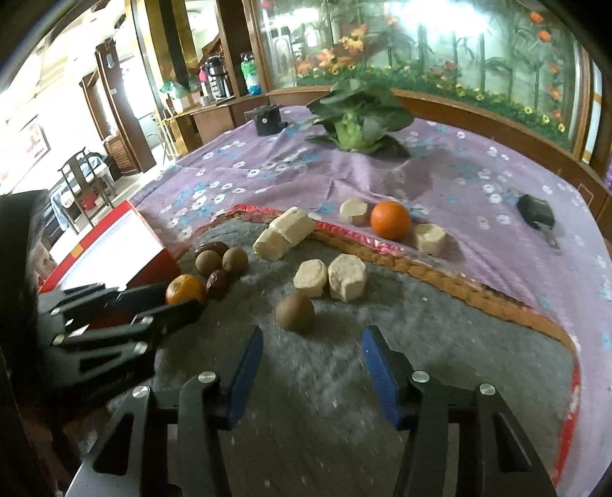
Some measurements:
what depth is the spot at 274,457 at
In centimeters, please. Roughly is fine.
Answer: The depth is 10 cm.
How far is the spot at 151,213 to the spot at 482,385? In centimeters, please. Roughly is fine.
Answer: approx 42 cm
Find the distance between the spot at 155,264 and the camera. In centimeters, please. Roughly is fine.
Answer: Around 18 cm.
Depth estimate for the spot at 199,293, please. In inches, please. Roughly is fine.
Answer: It's about 6 in away.
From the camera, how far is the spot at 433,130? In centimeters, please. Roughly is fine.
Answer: It's about 38 cm away.
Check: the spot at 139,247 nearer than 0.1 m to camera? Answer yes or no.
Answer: No
